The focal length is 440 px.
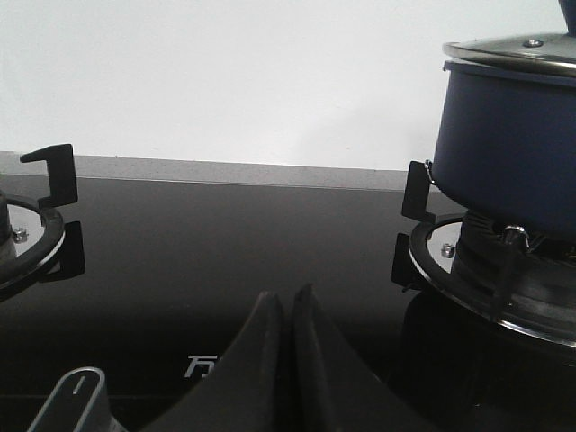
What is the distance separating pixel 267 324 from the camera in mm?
92

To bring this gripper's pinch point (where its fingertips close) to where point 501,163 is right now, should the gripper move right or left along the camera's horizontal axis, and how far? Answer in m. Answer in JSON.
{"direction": "right", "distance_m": 0.121}

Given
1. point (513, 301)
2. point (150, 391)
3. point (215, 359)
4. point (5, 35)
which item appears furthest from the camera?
point (5, 35)

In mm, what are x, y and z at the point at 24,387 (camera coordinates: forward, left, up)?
(211, 124, -89)

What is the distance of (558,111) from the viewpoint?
0.225 m

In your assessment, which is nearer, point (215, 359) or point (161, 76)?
point (215, 359)

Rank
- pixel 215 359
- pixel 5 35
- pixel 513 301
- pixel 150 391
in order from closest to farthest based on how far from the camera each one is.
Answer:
pixel 150 391 < pixel 215 359 < pixel 513 301 < pixel 5 35

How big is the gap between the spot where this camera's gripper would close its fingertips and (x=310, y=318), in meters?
0.022

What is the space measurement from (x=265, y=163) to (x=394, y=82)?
7.39 inches

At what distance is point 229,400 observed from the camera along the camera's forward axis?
6.7cm

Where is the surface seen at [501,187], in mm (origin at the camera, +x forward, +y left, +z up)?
(255, -122, 6)

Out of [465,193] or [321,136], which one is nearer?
[465,193]

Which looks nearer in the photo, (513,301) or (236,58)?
(513,301)

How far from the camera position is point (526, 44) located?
0.815 ft

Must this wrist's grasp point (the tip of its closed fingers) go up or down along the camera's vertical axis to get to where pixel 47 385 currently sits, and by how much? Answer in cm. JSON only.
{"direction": "down", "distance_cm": 5.6}

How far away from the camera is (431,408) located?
21.4cm

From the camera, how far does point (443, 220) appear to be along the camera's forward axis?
38.2 centimetres

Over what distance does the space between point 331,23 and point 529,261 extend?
0.354 meters

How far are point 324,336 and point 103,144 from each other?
523mm

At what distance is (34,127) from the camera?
535 millimetres

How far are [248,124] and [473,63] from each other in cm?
32.9

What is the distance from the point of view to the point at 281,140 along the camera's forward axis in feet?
1.834

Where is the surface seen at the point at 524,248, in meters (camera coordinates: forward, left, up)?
(0.252, -0.133, -0.028)

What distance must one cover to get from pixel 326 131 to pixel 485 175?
31.0 centimetres

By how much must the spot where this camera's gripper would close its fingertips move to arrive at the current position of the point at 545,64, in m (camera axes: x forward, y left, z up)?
(0.105, -0.127, 0.099)

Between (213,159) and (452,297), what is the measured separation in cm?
35.8

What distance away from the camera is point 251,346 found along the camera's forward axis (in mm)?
84
